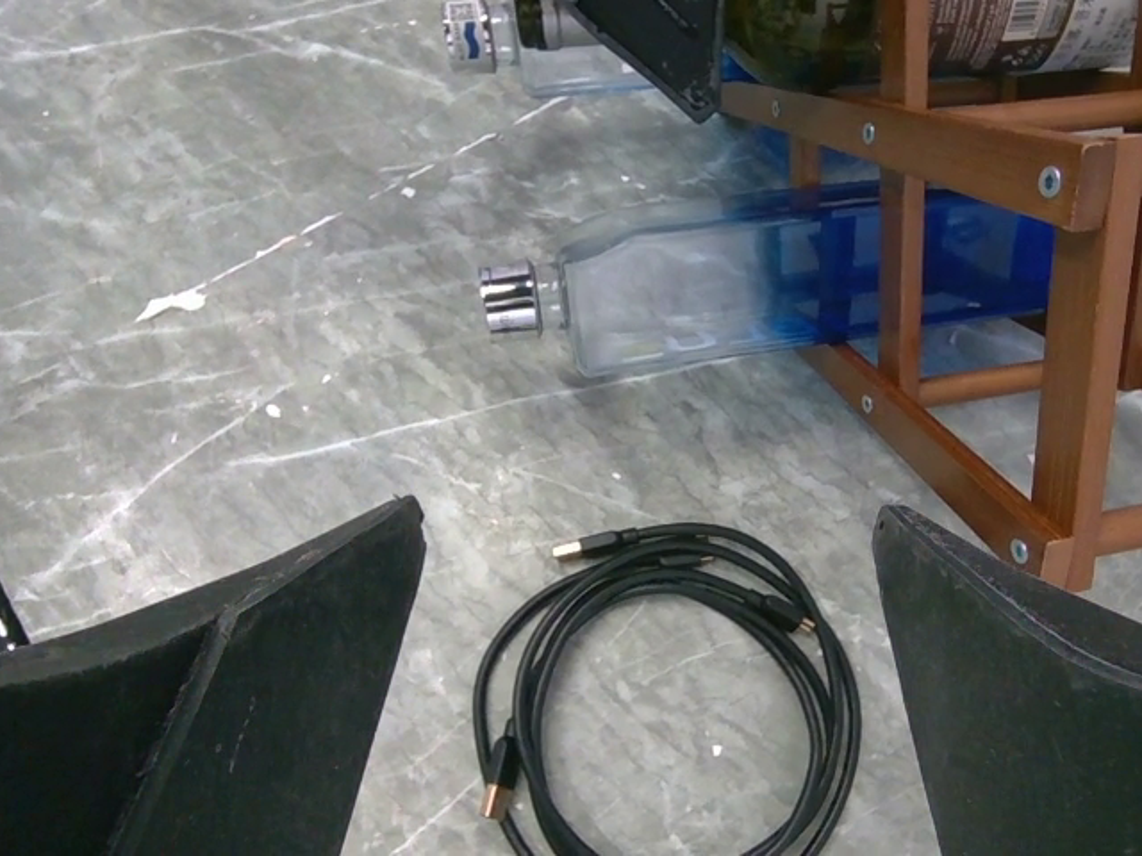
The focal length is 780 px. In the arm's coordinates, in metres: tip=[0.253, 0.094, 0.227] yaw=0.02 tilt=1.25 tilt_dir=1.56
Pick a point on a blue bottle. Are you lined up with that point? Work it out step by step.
Blue bottle: at (743, 295)
Where the gripper would land if lowered vertically: (621, 644)
Error right in the picture ≈ 0.047 m
Error up in the picture ≈ 0.136 m
Picture right, in the arm's axes = (cos(yaw), sin(yaw)) = (cos(0.02), sin(0.02)) = (1.000, 0.020)
Picture up, in the arm's axes = (-sin(yaw), cos(yaw)) = (-0.020, 1.000)
Move = error right × picture right + error up × picture up = 0.047 × (1.000, 0.020) + 0.136 × (-0.020, 1.000) = (0.044, 0.137) m
Goal = tip + move = (0.253, 0.094) + (0.044, 0.137) = (0.297, 0.231) m
Length of the move = √(0.044² + 0.137²) = 0.144 m
Lined up (within 0.02 m)? 0.144 ≥ 0.02, so no
